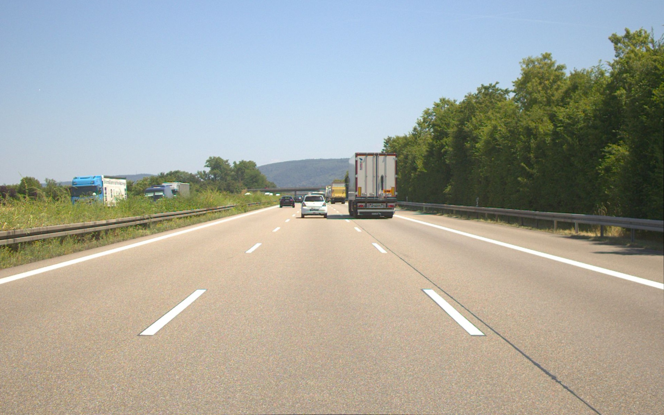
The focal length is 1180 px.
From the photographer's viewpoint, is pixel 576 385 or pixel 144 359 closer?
pixel 576 385

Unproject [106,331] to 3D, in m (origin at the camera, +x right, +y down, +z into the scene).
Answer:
(-2.47, 1.40, 13.07)

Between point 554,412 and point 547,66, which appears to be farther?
point 547,66

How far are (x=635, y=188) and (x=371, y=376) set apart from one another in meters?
32.7

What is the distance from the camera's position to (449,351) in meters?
11.5

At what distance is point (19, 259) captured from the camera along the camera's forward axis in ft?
81.4

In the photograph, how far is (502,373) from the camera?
1014 centimetres

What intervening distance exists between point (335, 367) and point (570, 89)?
6035cm

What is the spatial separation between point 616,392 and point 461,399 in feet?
4.14

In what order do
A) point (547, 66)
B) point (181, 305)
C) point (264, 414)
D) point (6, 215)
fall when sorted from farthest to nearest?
point (547, 66)
point (6, 215)
point (181, 305)
point (264, 414)

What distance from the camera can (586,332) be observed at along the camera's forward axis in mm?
13064

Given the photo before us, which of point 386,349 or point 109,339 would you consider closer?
point 386,349

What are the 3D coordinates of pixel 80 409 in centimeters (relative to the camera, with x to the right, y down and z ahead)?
(-177, 145, 841)

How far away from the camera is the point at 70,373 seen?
1002 cm

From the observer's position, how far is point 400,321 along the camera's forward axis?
14295 millimetres

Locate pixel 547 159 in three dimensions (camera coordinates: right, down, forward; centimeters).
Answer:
(1179, -238, 6427)

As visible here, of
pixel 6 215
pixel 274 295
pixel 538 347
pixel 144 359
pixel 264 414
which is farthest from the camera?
pixel 6 215

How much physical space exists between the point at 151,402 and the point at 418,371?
252 cm

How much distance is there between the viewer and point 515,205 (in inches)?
2673

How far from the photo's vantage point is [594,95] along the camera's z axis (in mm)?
55048

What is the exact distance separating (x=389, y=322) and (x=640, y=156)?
28.5 metres

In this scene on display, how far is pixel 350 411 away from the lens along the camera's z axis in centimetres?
831

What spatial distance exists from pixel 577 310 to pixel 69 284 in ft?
27.9
